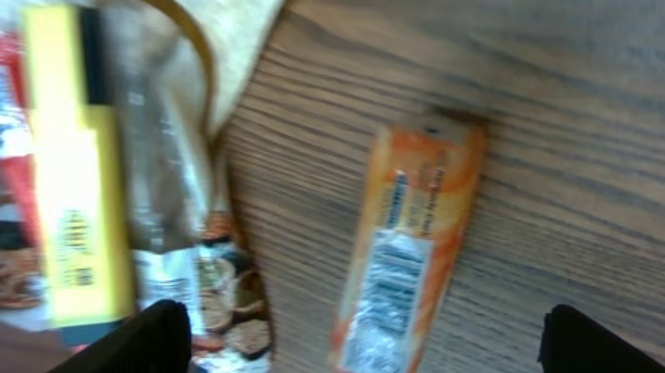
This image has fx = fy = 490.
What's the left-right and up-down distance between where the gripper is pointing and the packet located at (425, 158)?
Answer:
right 1.4cm and up 1.9cm
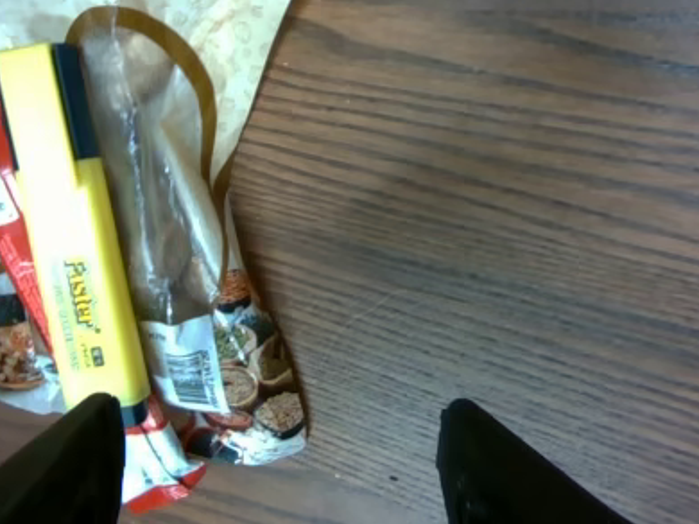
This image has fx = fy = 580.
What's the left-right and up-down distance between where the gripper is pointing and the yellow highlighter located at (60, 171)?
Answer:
left 6.4cm and up 1.4cm
